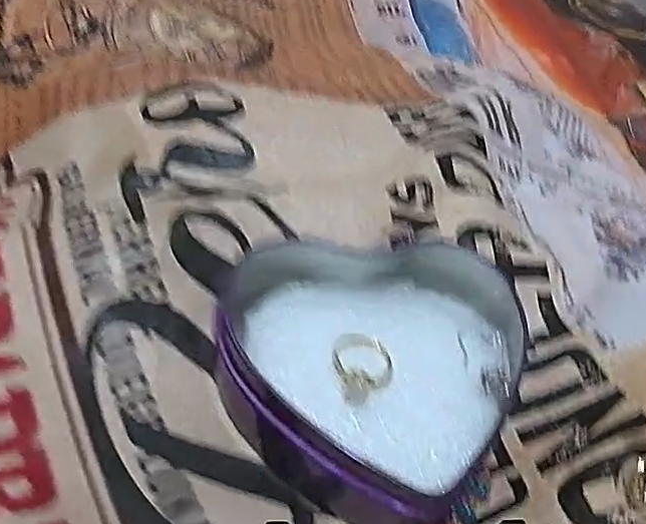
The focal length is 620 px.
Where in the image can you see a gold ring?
(360, 365)

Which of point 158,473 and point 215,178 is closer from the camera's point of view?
point 158,473

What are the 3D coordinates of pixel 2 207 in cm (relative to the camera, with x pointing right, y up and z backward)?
(-16.9, 3.5, -29.5)

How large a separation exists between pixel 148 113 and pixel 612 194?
0.267 m

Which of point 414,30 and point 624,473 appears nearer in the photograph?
point 624,473

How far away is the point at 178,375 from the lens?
0.672 feet

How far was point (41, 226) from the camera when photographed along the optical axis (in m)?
0.230

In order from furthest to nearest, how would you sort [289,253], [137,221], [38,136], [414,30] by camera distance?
[414,30], [38,136], [137,221], [289,253]

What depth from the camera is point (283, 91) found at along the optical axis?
14.17 inches

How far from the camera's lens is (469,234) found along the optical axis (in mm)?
259

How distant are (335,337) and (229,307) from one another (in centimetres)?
3.6

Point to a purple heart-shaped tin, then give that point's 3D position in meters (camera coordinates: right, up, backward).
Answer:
[295,441], at (-0.008, -0.050, -0.167)

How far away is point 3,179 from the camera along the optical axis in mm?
336

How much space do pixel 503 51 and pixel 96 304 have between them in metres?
0.481

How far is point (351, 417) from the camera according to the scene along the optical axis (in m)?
0.178

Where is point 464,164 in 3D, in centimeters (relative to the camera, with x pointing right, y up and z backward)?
(6.6, 4.8, -28.8)

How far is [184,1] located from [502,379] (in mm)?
445

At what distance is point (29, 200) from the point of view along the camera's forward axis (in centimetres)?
30.7

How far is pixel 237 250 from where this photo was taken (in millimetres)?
238
